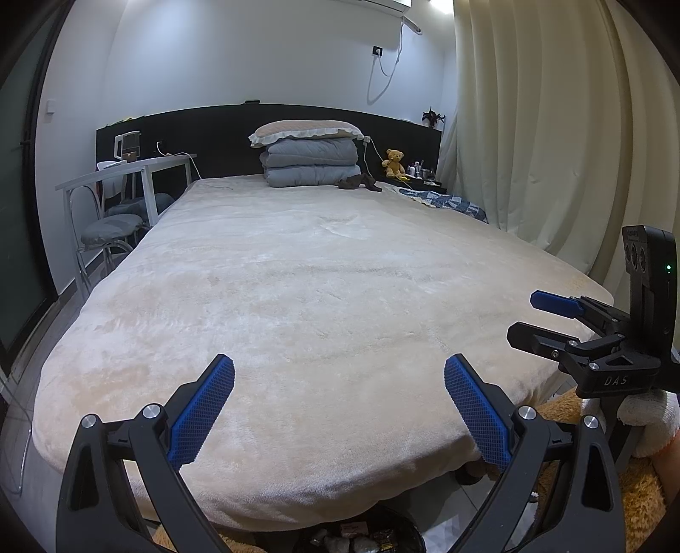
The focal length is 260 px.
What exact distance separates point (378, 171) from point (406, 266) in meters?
1.810

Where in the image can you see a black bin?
(361, 534)

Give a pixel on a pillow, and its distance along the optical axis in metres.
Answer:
(310,157), 1.441 metres

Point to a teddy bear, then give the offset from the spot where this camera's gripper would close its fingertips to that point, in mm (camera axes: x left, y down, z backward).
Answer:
(395,161), offset (-456, -1081, -1912)

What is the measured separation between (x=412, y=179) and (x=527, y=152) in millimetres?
1036

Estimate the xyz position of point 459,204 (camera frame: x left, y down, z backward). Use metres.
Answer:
(-0.816, -0.553, -1.639)

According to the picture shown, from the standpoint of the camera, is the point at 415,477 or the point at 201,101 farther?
the point at 201,101

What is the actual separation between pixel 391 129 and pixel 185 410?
240.8 cm

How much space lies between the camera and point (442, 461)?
0.251 metres

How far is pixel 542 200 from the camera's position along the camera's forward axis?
3.430 feet

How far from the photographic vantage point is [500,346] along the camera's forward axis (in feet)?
1.157

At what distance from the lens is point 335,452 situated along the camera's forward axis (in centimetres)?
20.9

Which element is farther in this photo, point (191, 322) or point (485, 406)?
point (191, 322)

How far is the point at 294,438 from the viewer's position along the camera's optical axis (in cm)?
21.3

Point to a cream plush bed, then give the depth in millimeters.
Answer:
[318, 276], 469 millimeters

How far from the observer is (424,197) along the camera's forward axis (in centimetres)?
160.1

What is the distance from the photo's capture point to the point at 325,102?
1.730 metres

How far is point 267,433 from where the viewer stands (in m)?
0.212

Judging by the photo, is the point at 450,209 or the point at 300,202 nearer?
the point at 300,202

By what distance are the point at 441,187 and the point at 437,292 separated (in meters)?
1.925

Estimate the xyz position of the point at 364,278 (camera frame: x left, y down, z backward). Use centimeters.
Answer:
(-4.2, -1.1, -48.4)
